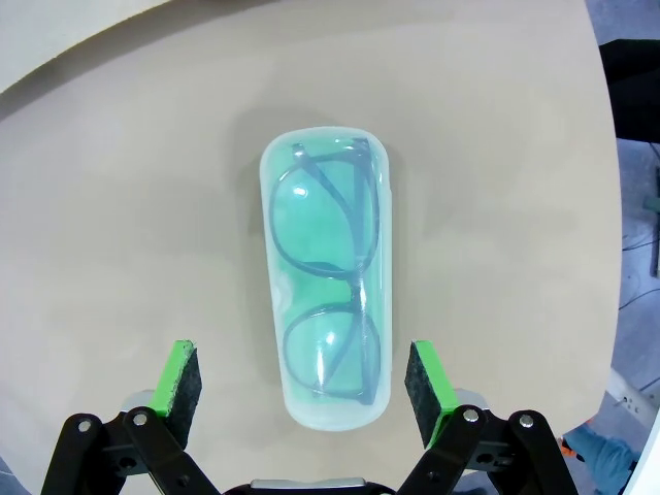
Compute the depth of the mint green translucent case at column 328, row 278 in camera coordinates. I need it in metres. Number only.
0.177

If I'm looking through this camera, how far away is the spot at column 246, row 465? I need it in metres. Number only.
0.242

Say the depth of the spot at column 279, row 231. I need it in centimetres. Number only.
17.4

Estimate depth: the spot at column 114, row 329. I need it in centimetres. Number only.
20.8

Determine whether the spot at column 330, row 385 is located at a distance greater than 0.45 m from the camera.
No.

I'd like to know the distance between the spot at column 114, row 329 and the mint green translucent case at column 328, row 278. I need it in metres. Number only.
0.145

